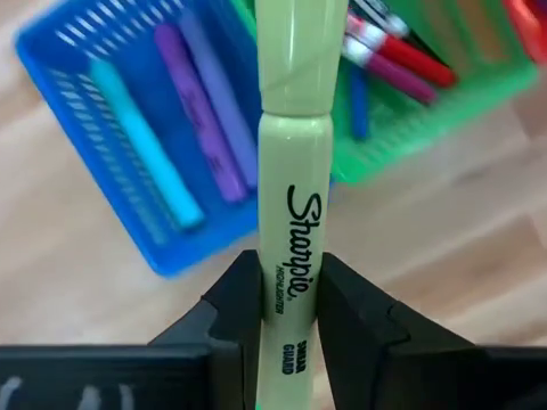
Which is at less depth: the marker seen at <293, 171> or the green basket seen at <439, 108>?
the marker
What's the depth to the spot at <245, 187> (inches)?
9.3 inches
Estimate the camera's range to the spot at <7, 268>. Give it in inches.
10.5 inches
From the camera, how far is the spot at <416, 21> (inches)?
9.1 inches
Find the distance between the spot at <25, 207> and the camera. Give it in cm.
26.0 centimetres
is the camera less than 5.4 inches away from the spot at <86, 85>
no
